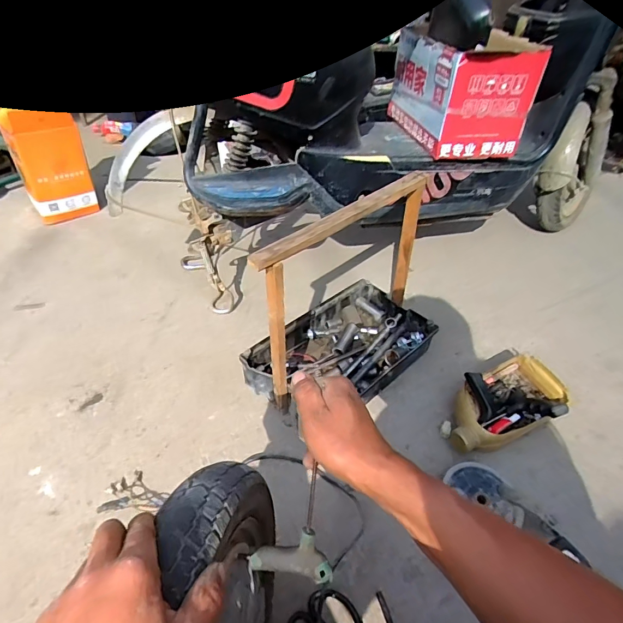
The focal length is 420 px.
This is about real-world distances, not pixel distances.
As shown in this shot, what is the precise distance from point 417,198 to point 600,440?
1.747 feet

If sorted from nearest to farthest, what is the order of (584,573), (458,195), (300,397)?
(584,573) < (300,397) < (458,195)

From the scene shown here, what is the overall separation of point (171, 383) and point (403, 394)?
45.3 centimetres

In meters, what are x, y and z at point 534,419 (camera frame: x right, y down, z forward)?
(0.401, 0.194, 0.753)

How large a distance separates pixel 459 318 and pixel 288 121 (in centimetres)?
53.1

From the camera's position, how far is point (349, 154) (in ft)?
2.639

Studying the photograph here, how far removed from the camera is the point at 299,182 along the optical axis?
31.55 inches

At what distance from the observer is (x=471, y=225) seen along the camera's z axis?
45.55 inches

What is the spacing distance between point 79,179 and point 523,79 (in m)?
1.081

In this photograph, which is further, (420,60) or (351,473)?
(420,60)

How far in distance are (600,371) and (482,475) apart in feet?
1.063

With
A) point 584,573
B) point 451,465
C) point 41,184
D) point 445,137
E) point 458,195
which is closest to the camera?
point 584,573

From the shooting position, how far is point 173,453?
719mm

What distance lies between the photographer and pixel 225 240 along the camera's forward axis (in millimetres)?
868

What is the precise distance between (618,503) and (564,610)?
510 millimetres

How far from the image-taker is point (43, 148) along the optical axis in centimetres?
104.9

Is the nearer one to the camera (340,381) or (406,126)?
(340,381)

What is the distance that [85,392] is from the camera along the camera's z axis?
79.1cm

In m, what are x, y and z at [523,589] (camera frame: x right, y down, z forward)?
(0.147, 0.192, 0.290)

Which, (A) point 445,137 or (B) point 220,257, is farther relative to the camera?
(B) point 220,257

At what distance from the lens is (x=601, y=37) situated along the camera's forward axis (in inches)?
30.50

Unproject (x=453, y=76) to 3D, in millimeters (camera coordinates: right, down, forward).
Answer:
(255, -423, 753)

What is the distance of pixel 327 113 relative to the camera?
29.27 inches
